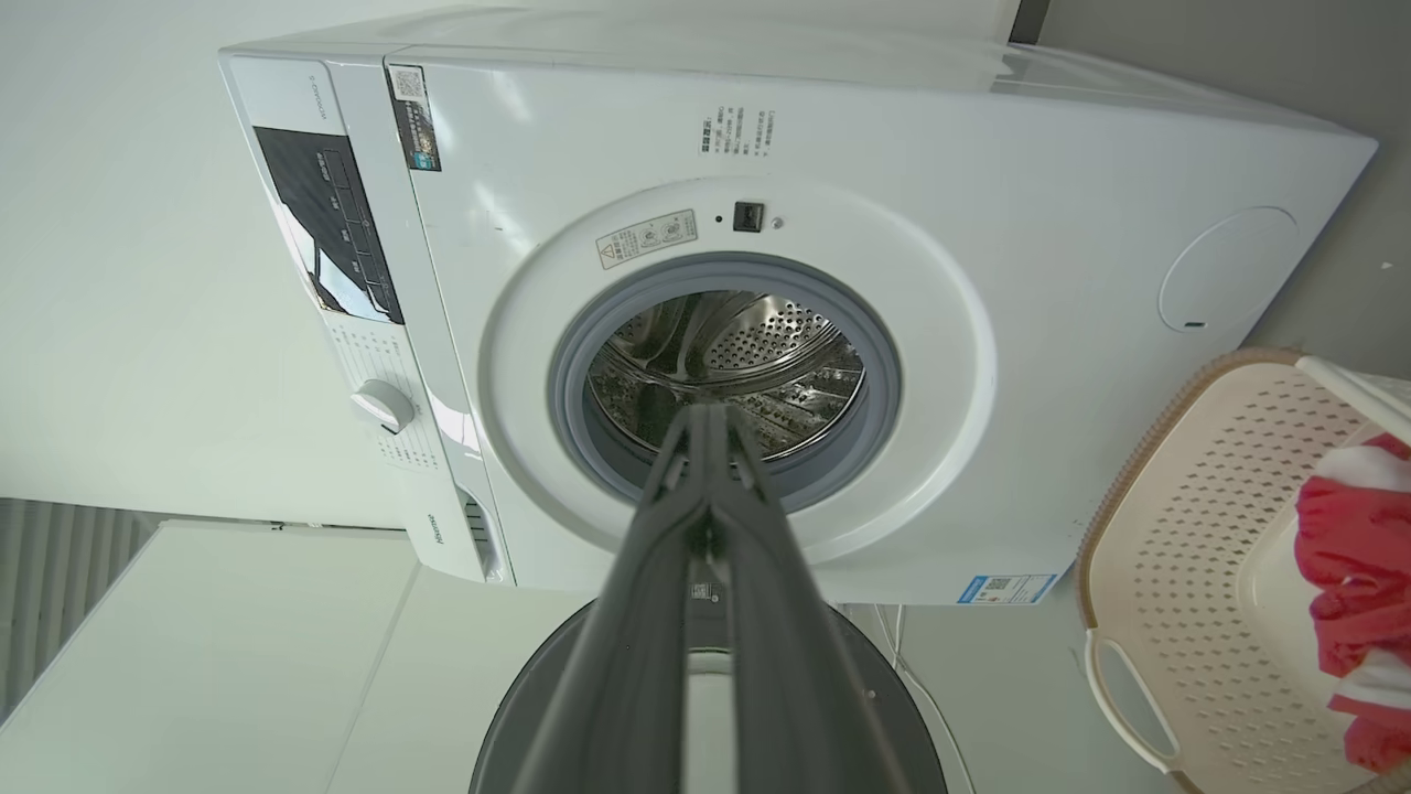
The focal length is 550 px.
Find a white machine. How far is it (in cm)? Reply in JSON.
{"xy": [904, 238], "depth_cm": 42.5}
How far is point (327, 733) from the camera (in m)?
1.022
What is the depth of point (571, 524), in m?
0.645
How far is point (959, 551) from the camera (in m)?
0.664
